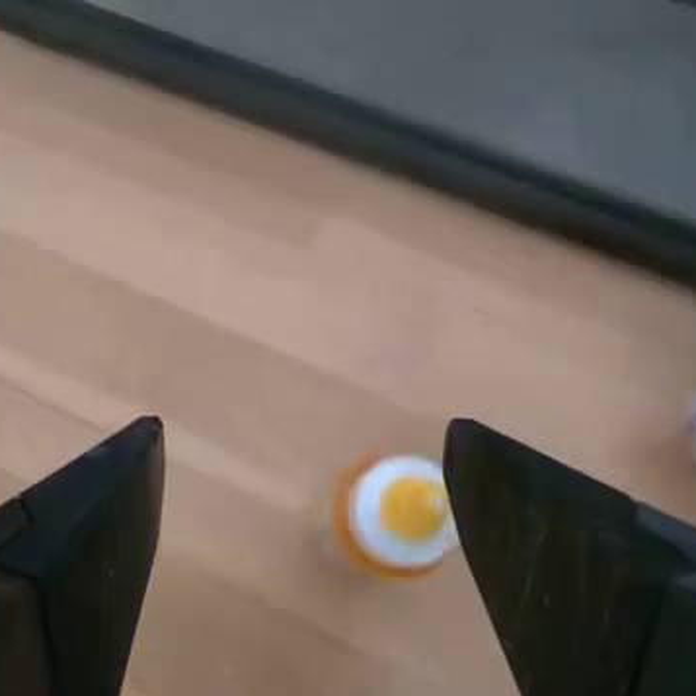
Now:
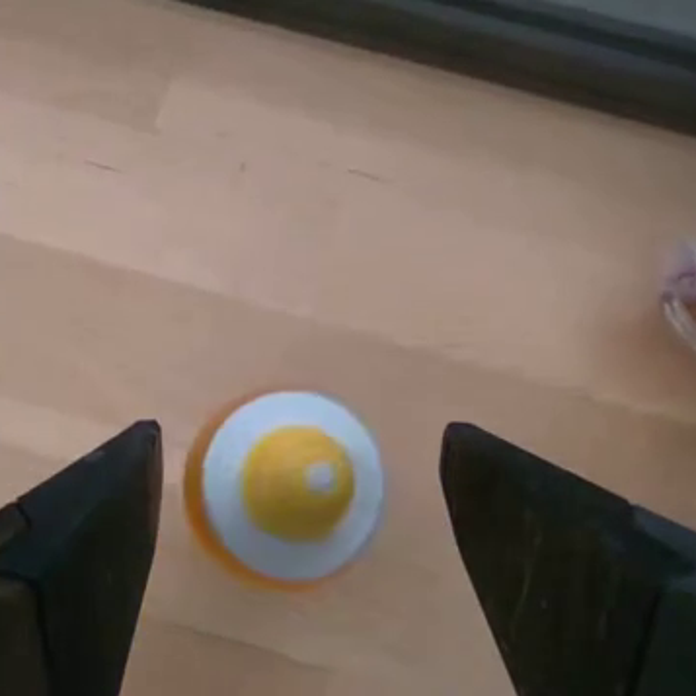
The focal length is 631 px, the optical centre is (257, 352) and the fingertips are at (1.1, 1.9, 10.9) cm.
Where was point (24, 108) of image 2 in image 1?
[221, 223]
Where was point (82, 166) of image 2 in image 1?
[259, 272]
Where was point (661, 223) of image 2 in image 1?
[692, 370]
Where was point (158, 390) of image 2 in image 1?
[301, 446]
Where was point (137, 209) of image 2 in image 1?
[295, 308]
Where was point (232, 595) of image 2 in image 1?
[361, 591]
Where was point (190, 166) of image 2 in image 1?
[335, 281]
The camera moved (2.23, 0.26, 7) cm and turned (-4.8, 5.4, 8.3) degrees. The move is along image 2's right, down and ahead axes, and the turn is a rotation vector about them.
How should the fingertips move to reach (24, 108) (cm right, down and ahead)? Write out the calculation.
Same point in image 1: (221, 223)
Lens distortion: small
Corrected for the turn = (221, 223) rotated by (4.8, -5.4, -8.3) degrees = (137, 176)
Disparity in x = 137 − 24 = 113 px
Pixels from centre = 137 − 257 = -120 px
Depth = (focal length × move right − pixels from centre × move ahead) / disparity = (631 × 2.23 − (-120) × 7) / 113 = (1407.13 − (-840)) / 113 = 2247.13 / 113 = 19.9 cm
Right of the camera = (x − centre x) × depth / focal length = (24 − 257) × 19.9 / 631 = -7.3 cm
Down from the camera = (y − centre y) × depth / focal length = (108 − 352) × 19.9 / 631 = -7.7 cm
Offset = (right, down, depth) − fingertips = (-7.3, -7.7, 19.9) − (1.1, 1.9, 10.9) = (-8.4, -9.6, 9.0) cm
Between the fingers? no
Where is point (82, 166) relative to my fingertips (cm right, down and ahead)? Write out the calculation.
Same point in image 1: (259, 272)
Lens distortion: small
Corrected for the turn = (259, 272) rotated by (4.8, -5.4, -8.3) degrees = (183, 222)
Disparity in x = 183 − 82 = 101 px
Pixels from centre = 183 − 257 = -74 px
Depth = (focal length × move right − pixels from centre × move ahead) / disparity = (631 × 2.23 − (-74) × 7) / 101 = (1407.13 − (-518)) / 101 = 1925.13 / 101 = 19.1 cm
Right of the camera = (x − centre x) × depth / focal length = (82 − 257) × 19.1 / 631 = -5.3 cm
Down from the camera = (y − centre y) × depth / focal length = (166 − 352) × 19.1 / 631 = -5.6 cm
Offset = (right, down, depth) − fingertips = (-5.3, -5.6, 19.1) − (1.1, 1.9, 10.9) = (-6.4, -7.5, 8.2) cm
Between the fingers? no
